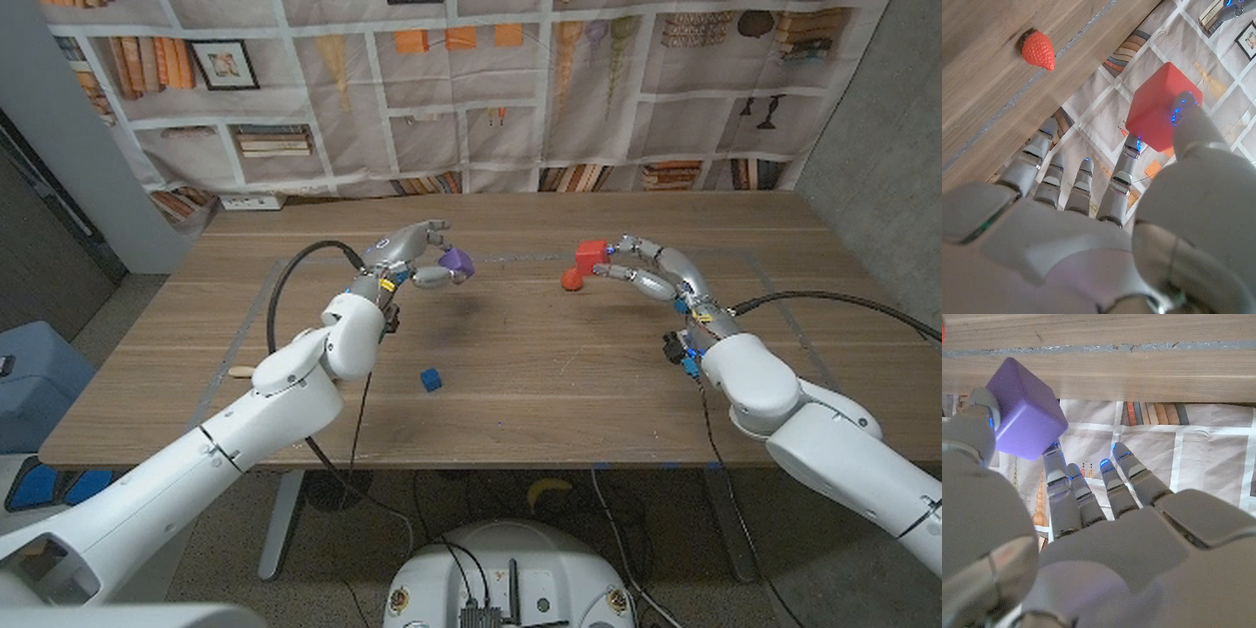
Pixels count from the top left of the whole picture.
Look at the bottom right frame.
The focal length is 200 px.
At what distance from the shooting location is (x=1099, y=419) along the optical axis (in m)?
0.573

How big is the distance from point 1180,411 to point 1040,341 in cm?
36.3

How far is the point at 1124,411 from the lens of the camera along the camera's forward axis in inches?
21.97

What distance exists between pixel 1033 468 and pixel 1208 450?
1.633 ft

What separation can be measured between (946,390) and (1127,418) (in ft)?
1.957

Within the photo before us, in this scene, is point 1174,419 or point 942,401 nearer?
point 1174,419

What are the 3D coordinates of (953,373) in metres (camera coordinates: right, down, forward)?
(-0.361, -0.220, 0.473)

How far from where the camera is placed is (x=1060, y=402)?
0.597 m

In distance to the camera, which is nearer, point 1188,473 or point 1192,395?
point 1192,395

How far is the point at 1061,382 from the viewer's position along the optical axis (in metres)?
0.461

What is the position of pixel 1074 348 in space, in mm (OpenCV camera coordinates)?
(-40, -177, 310)

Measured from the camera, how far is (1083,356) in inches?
13.08

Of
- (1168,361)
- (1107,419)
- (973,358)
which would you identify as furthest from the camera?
(1107,419)

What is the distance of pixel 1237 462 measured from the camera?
18.57 inches

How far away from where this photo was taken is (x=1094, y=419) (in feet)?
1.889

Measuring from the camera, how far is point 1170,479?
512 millimetres

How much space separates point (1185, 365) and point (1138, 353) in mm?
82

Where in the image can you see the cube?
(1025,420)
